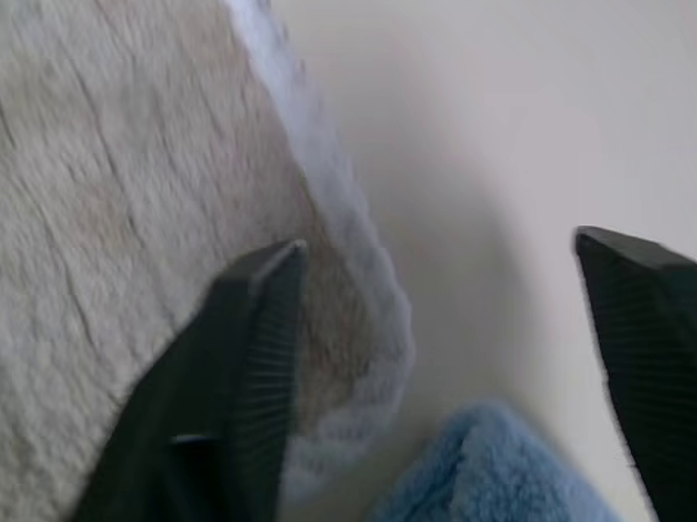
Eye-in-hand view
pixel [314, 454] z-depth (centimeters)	10.5
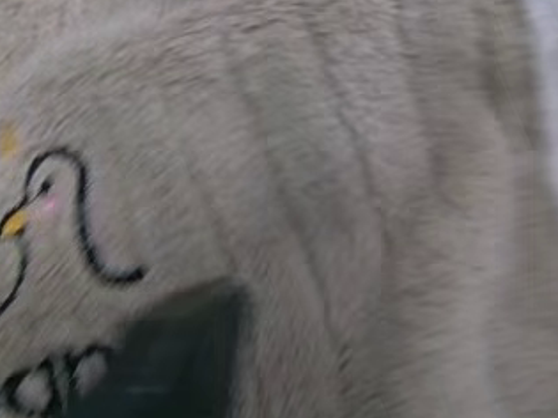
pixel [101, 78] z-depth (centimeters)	11.4
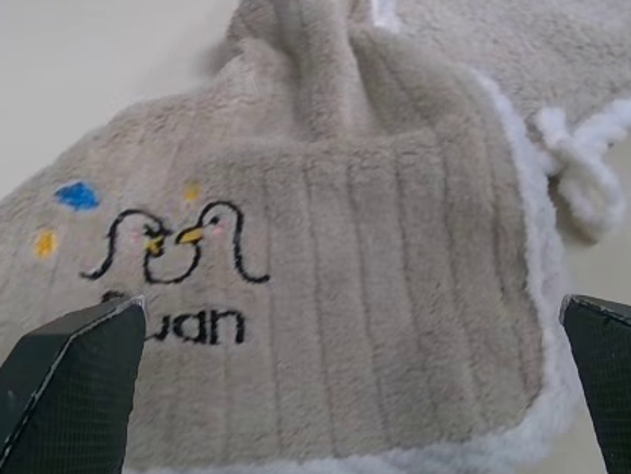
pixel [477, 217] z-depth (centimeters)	15.1
